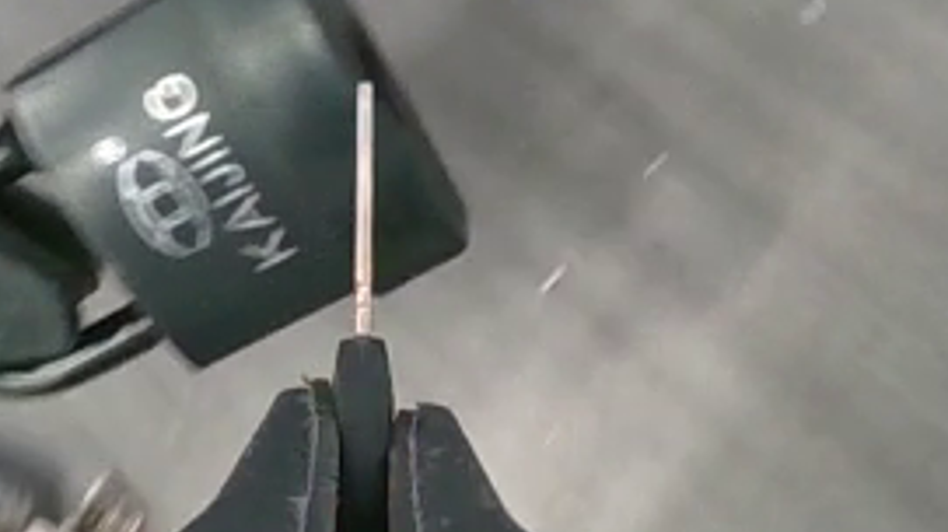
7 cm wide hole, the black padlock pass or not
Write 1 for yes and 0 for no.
1
